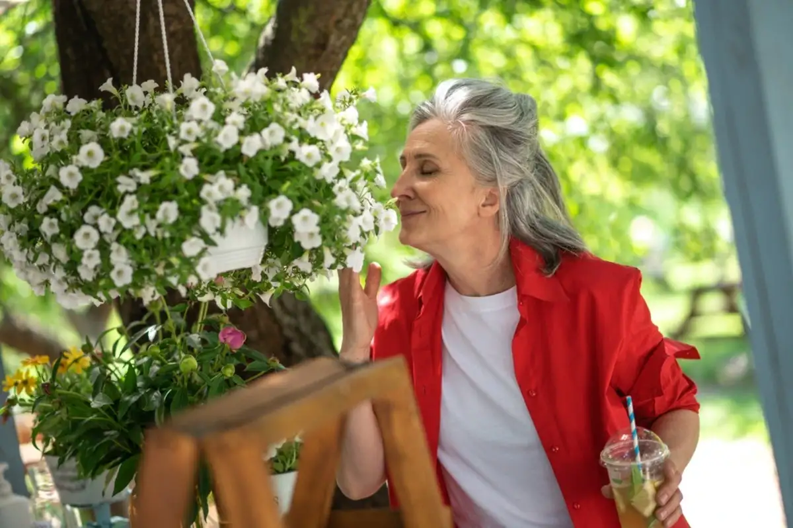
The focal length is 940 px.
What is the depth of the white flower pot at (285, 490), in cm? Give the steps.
Opposite edges: (275, 474), (283, 515)
True span ~ 7.8 cm
Apparent span = sqrt((283 - 275)**2 + (515 - 474)**2) = 42 px
Depth = focal length * true span / apparent span = 940 * 7.8 / 42 = 174.6 cm
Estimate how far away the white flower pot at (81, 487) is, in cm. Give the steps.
Opposite edges: (54, 485), (128, 491)
True span ~ 15.0 cm
Apparent span = sqrt((128 - 54)**2 + (491 - 485)**2) = 74 px
Depth = focal length * true span / apparent span = 940 * 15.0 / 74 = 190.5 cm
